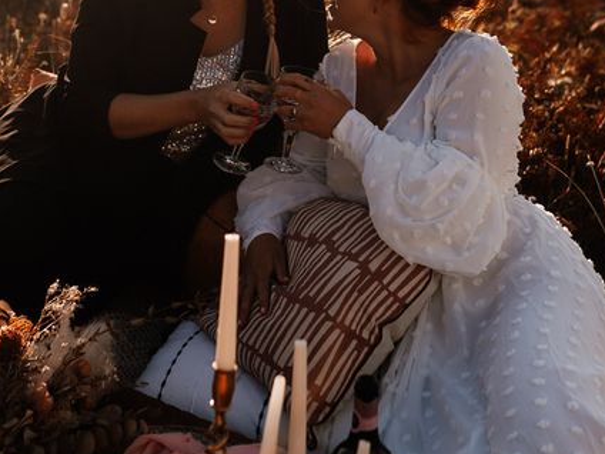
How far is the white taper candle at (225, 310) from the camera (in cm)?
186.1
